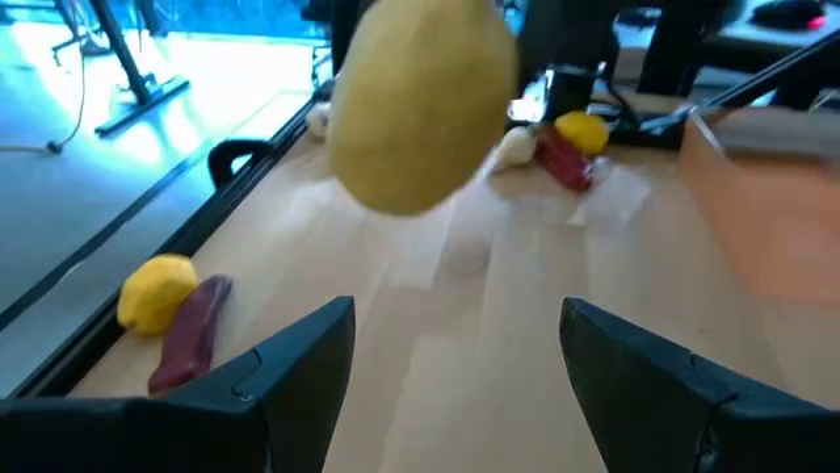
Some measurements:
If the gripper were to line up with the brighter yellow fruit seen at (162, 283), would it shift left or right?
Looks like left.
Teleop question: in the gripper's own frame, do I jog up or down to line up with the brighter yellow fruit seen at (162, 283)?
Move the gripper down.
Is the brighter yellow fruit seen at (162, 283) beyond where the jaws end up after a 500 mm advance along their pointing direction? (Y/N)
N
